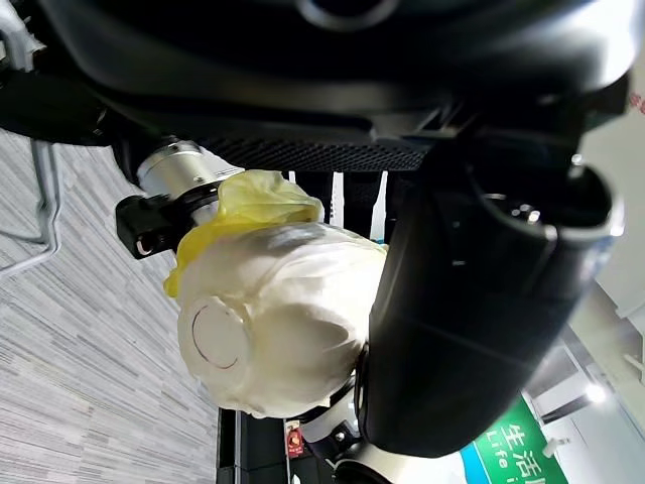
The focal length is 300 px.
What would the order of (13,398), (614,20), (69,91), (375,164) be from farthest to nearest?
(13,398)
(69,91)
(375,164)
(614,20)

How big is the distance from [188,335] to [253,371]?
0.027 meters

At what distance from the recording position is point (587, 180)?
2.02 inches

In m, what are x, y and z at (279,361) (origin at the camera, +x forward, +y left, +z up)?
(0.093, 0.018, -0.032)

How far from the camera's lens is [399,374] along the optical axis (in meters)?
0.071

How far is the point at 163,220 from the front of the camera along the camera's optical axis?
235 mm

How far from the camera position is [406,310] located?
63 millimetres

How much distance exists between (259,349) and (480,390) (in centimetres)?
6.1

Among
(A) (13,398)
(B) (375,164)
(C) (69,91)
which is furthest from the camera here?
(A) (13,398)

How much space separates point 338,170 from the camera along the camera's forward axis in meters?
0.079

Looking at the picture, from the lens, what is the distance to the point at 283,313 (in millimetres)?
92

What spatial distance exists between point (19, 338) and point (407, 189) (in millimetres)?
1332

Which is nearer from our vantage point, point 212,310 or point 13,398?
point 212,310

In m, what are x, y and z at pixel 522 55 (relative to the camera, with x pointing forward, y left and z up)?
(0.044, -0.026, 0.029)

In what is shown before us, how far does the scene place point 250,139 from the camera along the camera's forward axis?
0.062 metres

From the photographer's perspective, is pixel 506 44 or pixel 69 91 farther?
pixel 69 91

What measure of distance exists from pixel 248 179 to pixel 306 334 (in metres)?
0.064

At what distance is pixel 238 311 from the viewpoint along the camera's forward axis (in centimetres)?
9.3

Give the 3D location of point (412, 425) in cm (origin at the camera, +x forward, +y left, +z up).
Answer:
(7.8, -1.9, -4.3)

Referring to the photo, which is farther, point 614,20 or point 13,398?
point 13,398

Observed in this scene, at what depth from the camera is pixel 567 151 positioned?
0.166 feet

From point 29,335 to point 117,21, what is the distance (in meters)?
1.348

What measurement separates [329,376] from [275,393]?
1.8 centimetres
